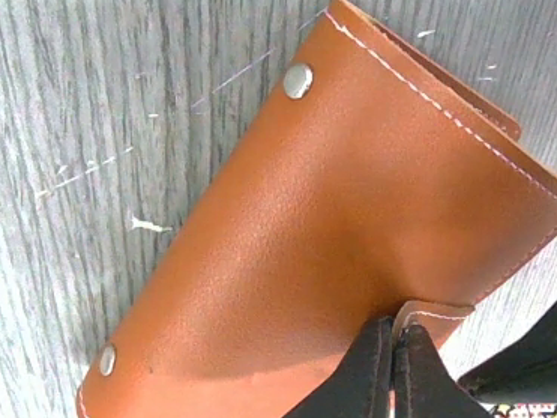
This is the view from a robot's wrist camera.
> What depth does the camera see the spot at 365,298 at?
approx. 13.7 centimeters
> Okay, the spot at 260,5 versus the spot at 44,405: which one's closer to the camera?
the spot at 260,5
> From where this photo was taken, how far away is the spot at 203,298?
approx. 13.3 centimeters
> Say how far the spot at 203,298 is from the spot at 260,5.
approx. 5.6 centimeters
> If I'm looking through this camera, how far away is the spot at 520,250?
approx. 13.4 centimeters
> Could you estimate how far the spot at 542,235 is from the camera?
approx. 13.2 centimeters
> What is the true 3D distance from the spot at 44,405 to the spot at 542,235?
approx. 12.0 centimeters
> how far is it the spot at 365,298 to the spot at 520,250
approx. 3.5 centimeters
